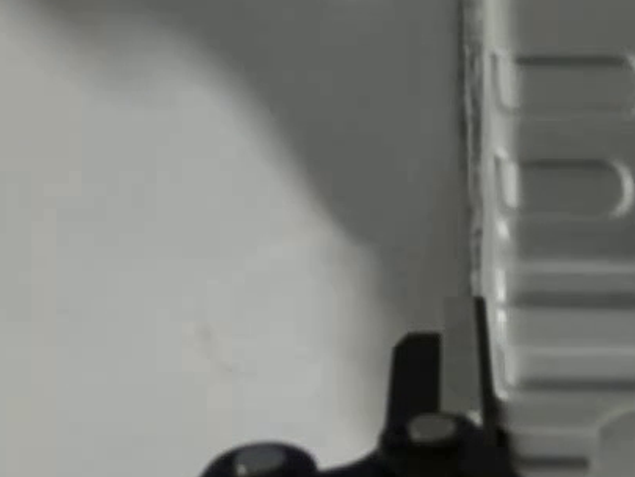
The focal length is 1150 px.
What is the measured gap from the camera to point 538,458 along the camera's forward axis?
0.452ft

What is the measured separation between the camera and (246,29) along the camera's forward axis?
0.564 feet

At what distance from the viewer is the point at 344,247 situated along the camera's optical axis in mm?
190

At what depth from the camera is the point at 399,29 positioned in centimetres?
17.0

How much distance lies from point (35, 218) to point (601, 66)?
0.328 feet

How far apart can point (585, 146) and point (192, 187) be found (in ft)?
0.249

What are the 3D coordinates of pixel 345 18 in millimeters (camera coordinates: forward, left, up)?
(170, -5, 33)

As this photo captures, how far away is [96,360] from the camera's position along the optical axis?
205 mm

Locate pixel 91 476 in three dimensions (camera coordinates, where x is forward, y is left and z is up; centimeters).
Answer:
(21.9, 4.1, -4.4)

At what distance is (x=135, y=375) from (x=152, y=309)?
1.5cm

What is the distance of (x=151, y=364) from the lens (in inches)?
8.07

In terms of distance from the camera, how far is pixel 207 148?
0.182m

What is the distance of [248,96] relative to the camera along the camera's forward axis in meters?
0.178

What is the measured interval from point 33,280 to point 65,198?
17 millimetres

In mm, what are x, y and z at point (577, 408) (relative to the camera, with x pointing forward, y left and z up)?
(136, -32, -21)

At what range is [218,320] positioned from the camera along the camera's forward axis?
19.9cm

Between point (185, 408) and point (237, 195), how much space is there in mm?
45
